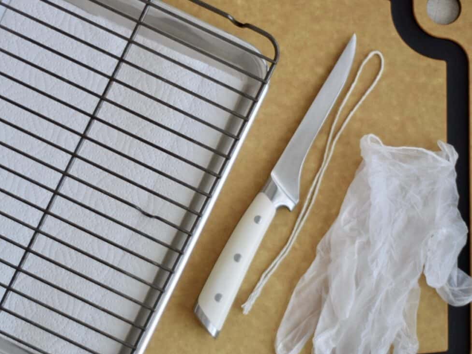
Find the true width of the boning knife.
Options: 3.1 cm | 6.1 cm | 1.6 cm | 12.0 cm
3.1 cm
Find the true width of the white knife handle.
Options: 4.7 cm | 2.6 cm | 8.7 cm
2.6 cm
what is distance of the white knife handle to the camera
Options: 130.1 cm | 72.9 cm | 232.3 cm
72.9 cm
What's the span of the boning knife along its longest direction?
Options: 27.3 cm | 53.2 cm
27.3 cm
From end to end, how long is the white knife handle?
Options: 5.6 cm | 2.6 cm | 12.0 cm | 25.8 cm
12.0 cm
